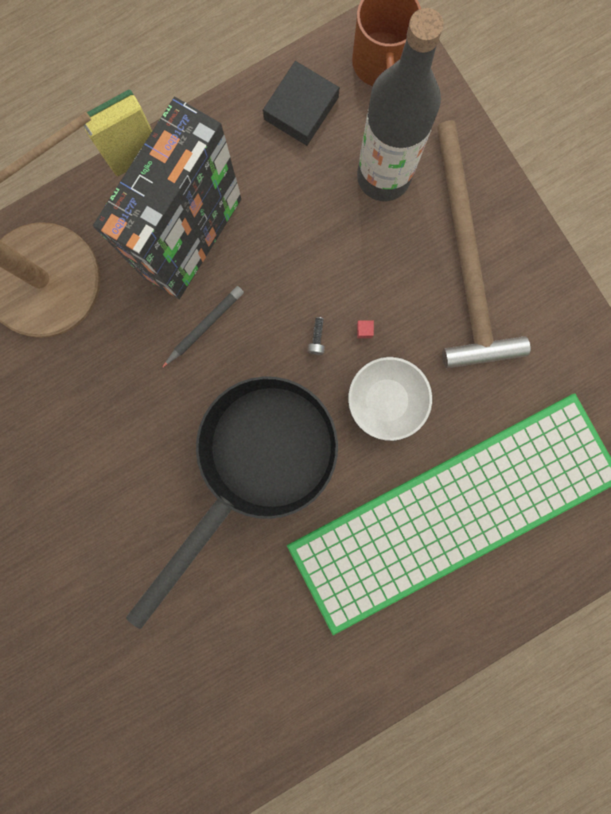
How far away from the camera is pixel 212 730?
2.604 feet

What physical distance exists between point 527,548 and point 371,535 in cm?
21.2

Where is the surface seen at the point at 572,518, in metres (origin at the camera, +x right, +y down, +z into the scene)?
(0.357, 0.149, 0.810)

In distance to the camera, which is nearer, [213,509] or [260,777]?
[213,509]

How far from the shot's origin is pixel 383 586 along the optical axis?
2.596 feet

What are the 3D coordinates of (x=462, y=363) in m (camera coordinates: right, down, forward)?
(0.208, -0.057, 0.804)

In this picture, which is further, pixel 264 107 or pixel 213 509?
pixel 264 107

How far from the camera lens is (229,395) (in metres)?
0.757

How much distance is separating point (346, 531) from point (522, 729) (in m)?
1.277

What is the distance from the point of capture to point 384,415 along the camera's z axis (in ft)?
2.678

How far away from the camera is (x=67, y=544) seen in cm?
81.0

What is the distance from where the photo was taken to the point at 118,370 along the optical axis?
826mm

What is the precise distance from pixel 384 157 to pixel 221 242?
250mm

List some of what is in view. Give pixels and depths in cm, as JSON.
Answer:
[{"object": "bottle", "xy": [401, 113], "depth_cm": 63.6}, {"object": "cube", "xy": [365, 329], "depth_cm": 80.8}]

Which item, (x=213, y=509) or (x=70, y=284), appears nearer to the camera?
(x=213, y=509)

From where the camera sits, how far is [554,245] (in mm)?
835

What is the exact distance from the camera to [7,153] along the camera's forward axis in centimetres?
180.0

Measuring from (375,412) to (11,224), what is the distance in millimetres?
566
